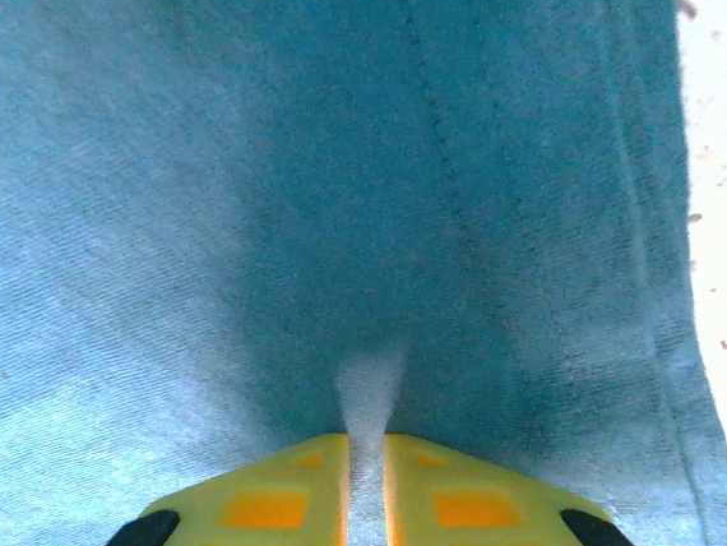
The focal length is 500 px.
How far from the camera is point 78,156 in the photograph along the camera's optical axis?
66mm

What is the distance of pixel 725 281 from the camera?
73 millimetres

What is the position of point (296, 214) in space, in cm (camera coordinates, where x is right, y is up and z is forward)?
(-0.9, 0.8, 6.9)

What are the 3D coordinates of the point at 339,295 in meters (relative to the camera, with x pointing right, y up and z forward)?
(-0.004, -0.003, 0.076)

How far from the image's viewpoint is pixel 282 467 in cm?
7.6

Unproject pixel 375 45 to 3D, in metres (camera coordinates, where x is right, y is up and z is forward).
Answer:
(0.001, 0.027, 0.059)

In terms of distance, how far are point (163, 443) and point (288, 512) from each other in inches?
1.36

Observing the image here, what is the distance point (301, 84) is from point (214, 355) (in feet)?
0.151

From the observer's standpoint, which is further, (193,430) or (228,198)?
(193,430)

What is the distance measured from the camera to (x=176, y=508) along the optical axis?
64mm

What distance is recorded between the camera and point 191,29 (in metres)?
0.058

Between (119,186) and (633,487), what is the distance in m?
0.105

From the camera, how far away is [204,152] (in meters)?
0.066

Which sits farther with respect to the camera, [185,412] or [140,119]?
[185,412]

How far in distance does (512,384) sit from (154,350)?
0.197 ft

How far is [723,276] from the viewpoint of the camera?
7.2 centimetres

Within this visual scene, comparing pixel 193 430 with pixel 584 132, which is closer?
pixel 584 132

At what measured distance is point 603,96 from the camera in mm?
61

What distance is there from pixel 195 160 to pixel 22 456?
0.246ft

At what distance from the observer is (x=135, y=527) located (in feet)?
0.196
